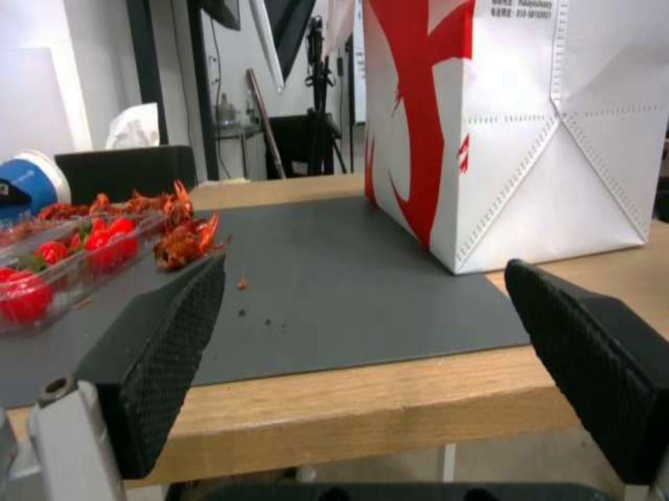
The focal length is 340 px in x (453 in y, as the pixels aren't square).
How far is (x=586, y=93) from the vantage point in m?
0.27

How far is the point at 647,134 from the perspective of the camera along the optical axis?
286 millimetres

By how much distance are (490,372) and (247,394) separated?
0.430 ft

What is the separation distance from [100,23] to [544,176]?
99.8 centimetres

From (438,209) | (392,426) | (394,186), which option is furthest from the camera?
(394,186)

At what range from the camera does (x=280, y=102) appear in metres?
2.74

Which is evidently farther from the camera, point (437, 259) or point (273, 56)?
point (273, 56)

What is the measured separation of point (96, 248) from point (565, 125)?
0.42 meters

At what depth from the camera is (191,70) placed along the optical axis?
4.103 feet

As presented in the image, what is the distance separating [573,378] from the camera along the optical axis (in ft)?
0.30

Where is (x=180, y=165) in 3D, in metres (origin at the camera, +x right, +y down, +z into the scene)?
(-0.329, -0.133, 0.715)

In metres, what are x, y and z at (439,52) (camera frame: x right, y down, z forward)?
(0.086, -0.123, 0.279)

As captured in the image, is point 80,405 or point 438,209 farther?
point 438,209

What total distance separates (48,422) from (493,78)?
0.29 meters

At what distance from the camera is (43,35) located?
709mm

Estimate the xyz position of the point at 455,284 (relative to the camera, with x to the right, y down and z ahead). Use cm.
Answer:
(9.7, 2.1, 27.2)

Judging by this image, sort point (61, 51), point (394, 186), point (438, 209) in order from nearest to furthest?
1. point (438, 209)
2. point (394, 186)
3. point (61, 51)

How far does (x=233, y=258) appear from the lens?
363 mm

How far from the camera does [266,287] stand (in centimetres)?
29.4

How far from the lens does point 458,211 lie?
0.901 feet

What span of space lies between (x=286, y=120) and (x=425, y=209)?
2.54m

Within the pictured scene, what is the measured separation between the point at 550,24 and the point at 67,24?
904 mm

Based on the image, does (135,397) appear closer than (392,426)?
Yes
